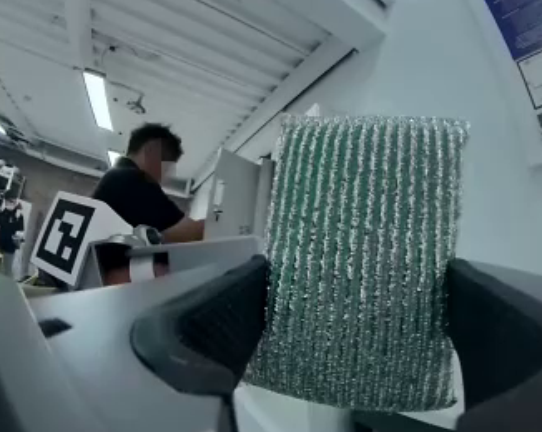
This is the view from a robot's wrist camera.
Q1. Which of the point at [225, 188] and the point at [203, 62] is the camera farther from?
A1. the point at [203, 62]

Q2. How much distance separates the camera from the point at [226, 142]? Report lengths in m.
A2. approximately 3.35 meters

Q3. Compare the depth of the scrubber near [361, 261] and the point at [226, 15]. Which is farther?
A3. the point at [226, 15]

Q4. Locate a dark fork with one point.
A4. not in the image

